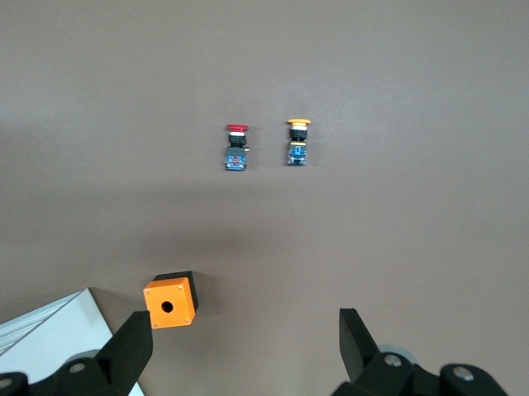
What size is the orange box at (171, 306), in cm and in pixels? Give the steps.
Real size: about 9.3 cm
Edges: (167, 274), (174, 326)
Apparent size = sqrt((174 - 167)^2 + (326 - 274)^2) = 52 px
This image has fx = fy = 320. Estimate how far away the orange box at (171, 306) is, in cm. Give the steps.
Depth = focal length * real size / apparent size = 320 * 9.3 / 52 = 57.2 cm
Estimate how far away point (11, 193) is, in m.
0.597
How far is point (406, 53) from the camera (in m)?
0.536
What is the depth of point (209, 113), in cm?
56.3
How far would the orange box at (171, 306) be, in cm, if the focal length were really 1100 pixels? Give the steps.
Depth = focal length * real size / apparent size = 1100 * 9.3 / 52 = 196.7 cm
